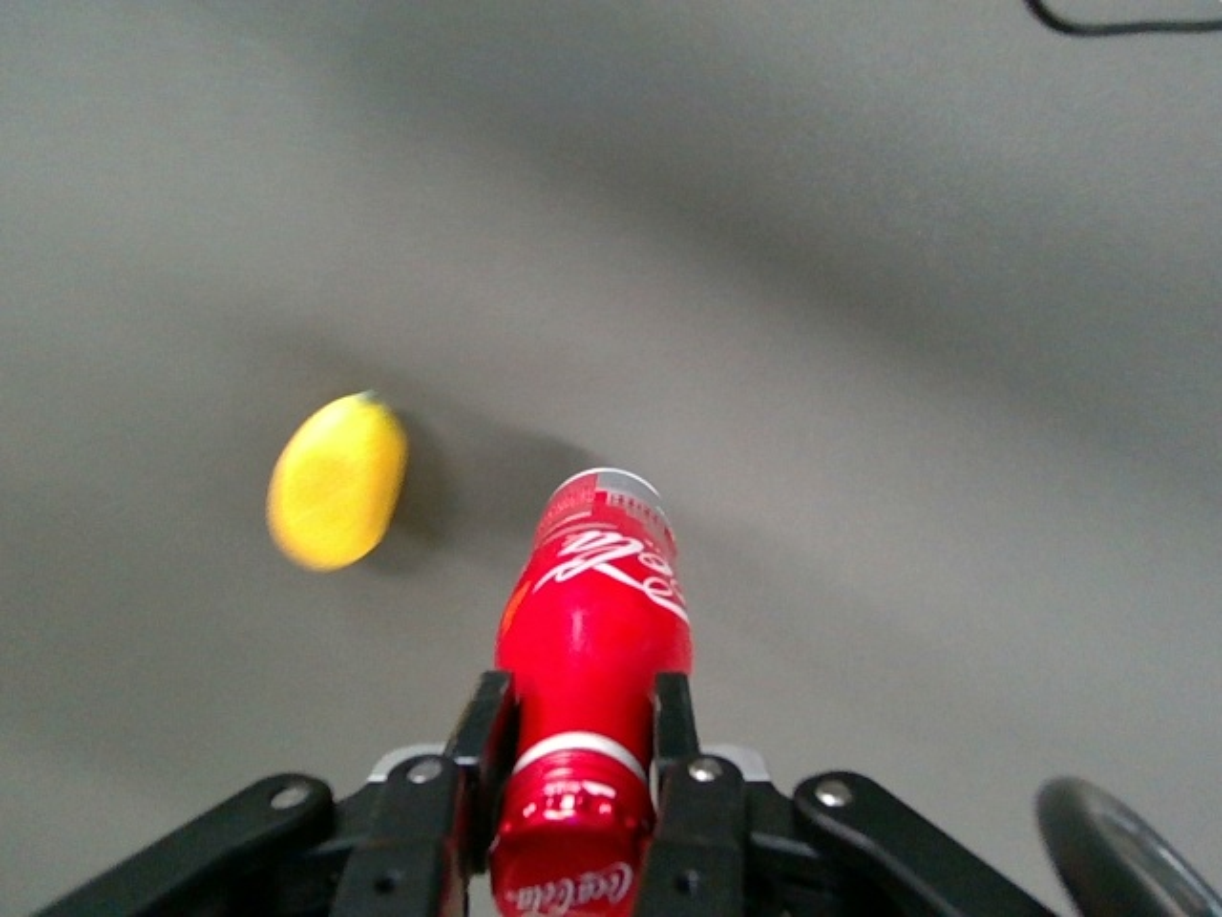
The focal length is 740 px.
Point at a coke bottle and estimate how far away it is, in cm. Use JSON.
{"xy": [590, 633], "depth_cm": 15.7}
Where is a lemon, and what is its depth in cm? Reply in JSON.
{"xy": [337, 482], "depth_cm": 32.5}
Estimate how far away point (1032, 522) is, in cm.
36.8
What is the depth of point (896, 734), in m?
0.392
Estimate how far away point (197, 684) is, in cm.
39.1
